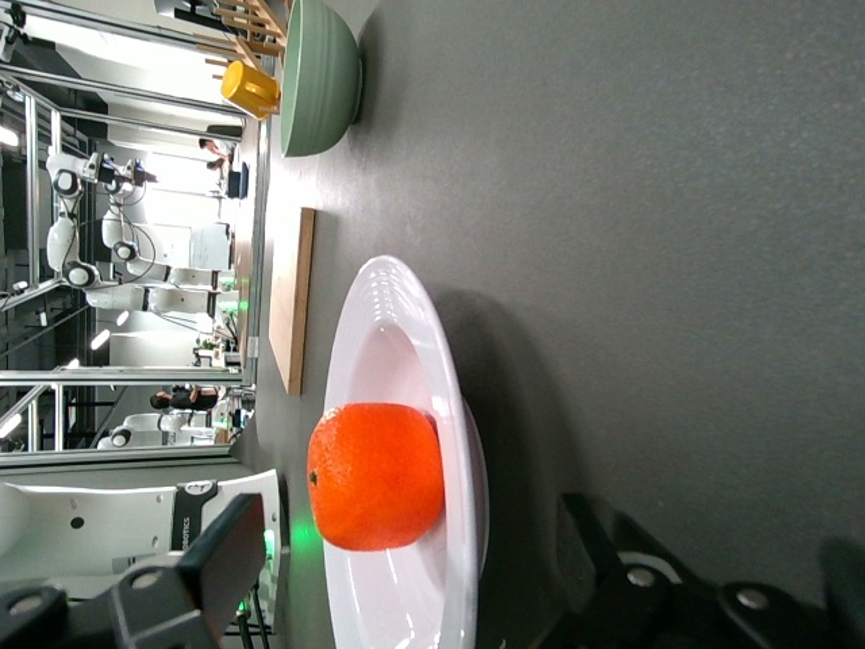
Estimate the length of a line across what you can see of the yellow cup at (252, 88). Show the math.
True size ≈ 6.6 cm
Endpoints: (241, 108), (261, 73)
Size in pixels = √((261 - 241)² + (108 - 73)²) = 40 px
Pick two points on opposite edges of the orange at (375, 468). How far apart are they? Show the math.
True size ≈ 6.4 cm
Endpoints: (375, 403), (375, 549)
Size in pixels = 549 - 403 = 146 px
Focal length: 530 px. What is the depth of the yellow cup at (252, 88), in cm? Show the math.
Distance = focal length · true size / size in pixels = 530 · 6.6 / 40 = 87.5 cm
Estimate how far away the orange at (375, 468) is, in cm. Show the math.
Distance = focal length · true size / size in pixels = 530 · 6.4 / 146 = 23.2 cm
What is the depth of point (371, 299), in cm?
26.9
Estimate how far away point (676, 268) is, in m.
0.13
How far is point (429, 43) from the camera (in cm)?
29.9
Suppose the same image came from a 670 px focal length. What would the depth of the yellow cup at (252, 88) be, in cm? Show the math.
Distance = focal length · true size / size in pixels = 670 · 6.6 / 40 = 110.5 cm
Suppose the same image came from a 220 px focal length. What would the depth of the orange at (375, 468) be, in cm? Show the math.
Distance = focal length · true size / size in pixels = 220 · 6.4 / 146 = 9.6 cm
